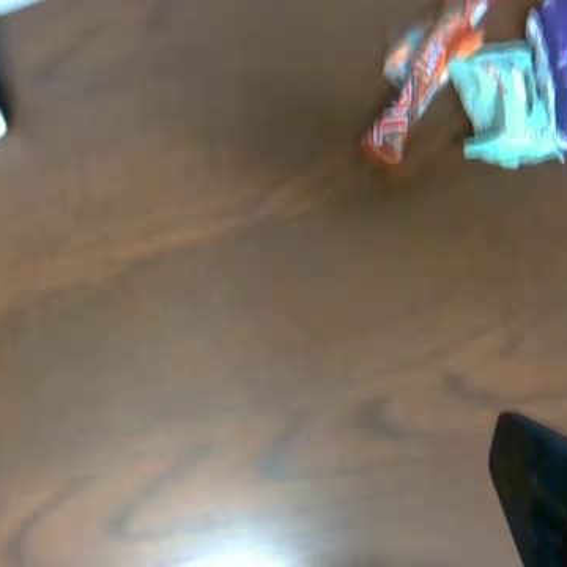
Operator: Ignoring left-right and up-down, how far ahead of the fingers along the gripper's axis is the green packet @ (511, 112)?
A. 20 cm
B. 38 cm
Robot: B.
Operator: What lateral offset separates the green packet @ (511, 112) from the gripper's fingertips?
A. right: 24 cm
B. left: 24 cm
Robot: A.
